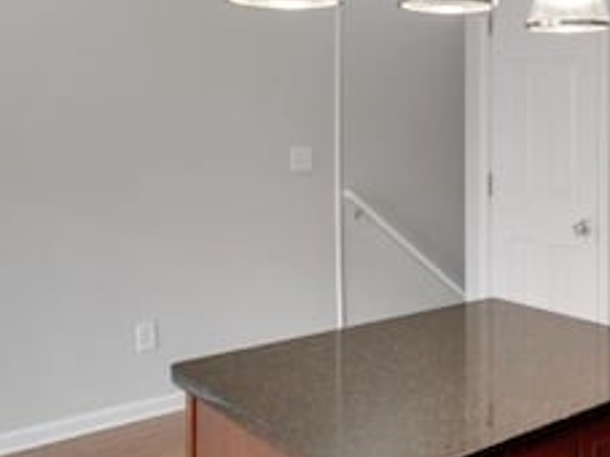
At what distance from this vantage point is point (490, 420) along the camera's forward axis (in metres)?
1.40

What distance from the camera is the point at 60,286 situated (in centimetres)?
378

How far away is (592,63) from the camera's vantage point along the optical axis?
3164 mm

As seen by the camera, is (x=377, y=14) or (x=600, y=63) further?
(x=377, y=14)

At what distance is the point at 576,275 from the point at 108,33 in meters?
2.32

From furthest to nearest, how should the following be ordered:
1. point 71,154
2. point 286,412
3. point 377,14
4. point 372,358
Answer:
1. point 377,14
2. point 71,154
3. point 372,358
4. point 286,412

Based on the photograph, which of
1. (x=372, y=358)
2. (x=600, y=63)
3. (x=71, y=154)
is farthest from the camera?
(x=71, y=154)

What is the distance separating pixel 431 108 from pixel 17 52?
7.64 ft

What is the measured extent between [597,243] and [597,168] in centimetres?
31

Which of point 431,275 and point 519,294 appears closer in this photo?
point 519,294

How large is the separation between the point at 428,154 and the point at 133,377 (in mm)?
2046

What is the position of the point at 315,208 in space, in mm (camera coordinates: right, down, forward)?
(76, -123, 4439)

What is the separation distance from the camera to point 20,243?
3.67 m

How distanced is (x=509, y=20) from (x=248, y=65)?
1348 millimetres

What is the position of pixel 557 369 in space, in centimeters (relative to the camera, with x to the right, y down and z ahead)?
(52, 28, 165)

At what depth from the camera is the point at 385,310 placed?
4.82m

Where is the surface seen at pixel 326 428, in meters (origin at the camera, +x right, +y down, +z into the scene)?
(0.04, 0.32, 1.42)

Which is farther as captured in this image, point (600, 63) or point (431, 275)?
point (431, 275)

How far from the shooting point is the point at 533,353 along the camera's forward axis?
177cm

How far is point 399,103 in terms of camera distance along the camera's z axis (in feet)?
15.2

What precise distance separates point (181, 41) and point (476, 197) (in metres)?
1.59

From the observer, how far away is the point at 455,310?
7.12 ft

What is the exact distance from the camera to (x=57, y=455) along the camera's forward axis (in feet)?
12.2
